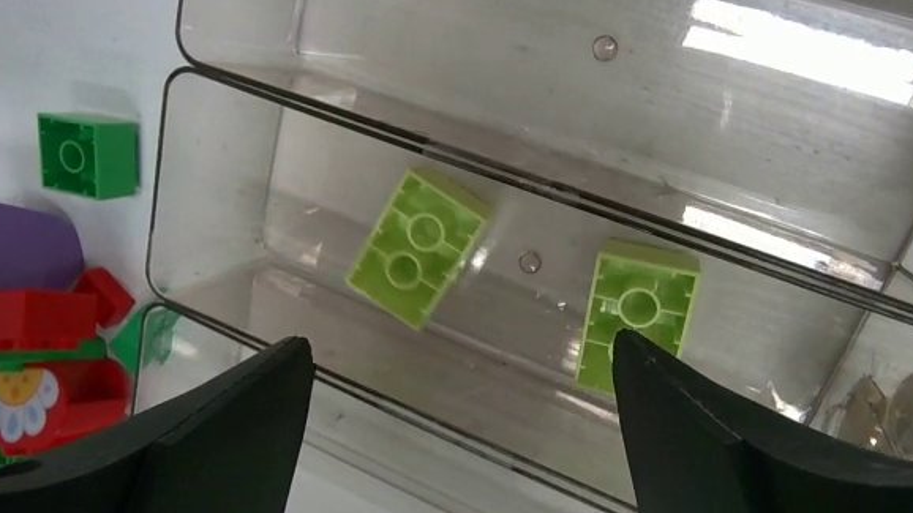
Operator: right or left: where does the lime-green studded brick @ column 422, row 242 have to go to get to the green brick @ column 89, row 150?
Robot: Left.
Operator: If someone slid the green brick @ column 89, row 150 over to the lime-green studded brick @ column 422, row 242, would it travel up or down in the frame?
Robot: Down.
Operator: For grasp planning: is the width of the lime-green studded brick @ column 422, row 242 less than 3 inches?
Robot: Yes.
